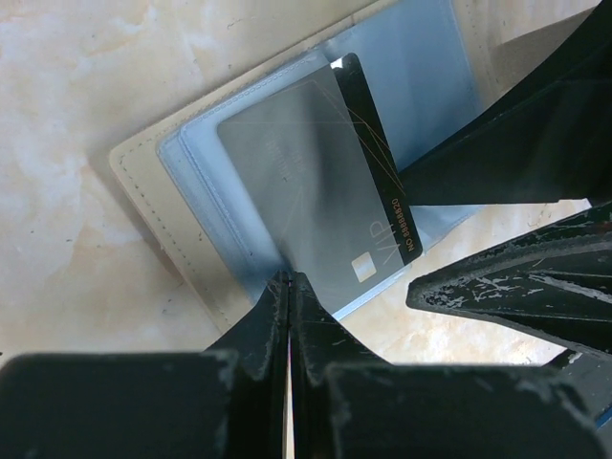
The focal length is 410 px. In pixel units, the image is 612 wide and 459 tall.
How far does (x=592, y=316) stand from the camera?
0.126 meters

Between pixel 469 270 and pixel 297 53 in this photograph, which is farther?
pixel 297 53

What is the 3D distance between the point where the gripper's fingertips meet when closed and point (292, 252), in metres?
0.011

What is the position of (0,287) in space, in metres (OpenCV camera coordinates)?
(-0.088, 0.017, 0.114)

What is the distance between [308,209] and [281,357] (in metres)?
0.076

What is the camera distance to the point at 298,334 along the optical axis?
9.1 cm

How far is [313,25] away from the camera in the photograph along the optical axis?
14.8cm

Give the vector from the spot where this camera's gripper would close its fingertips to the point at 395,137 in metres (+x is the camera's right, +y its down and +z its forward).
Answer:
(0.042, -0.057, 0.019)

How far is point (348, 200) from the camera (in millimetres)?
155

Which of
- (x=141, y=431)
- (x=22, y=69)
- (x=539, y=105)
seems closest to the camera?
(x=141, y=431)

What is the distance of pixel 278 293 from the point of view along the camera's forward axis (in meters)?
0.123

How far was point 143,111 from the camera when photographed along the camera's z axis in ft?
0.411

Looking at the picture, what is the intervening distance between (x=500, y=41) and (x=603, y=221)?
5.02 inches

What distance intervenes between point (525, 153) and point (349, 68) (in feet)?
0.232

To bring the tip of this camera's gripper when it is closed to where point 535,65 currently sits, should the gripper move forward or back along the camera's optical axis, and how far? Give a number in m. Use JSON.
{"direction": "forward", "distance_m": 0.056}

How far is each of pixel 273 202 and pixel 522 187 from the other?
97 millimetres

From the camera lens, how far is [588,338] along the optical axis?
4.93 inches

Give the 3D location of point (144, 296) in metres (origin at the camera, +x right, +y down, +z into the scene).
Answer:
(-0.053, 0.022, 0.134)

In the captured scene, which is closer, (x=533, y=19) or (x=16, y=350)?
(x=16, y=350)

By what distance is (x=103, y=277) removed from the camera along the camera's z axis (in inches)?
5.00

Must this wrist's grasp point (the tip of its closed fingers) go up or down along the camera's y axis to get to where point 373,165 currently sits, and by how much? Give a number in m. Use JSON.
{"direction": "up", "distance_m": 0.043}

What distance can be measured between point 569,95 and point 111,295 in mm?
161

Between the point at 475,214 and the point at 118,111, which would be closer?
the point at 118,111

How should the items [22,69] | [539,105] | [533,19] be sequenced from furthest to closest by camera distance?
[533,19], [539,105], [22,69]

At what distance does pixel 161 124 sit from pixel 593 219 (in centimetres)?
12.2

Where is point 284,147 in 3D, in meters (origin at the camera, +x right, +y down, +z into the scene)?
(-0.008, -0.028, 0.142)

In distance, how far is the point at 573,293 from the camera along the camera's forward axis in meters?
0.119
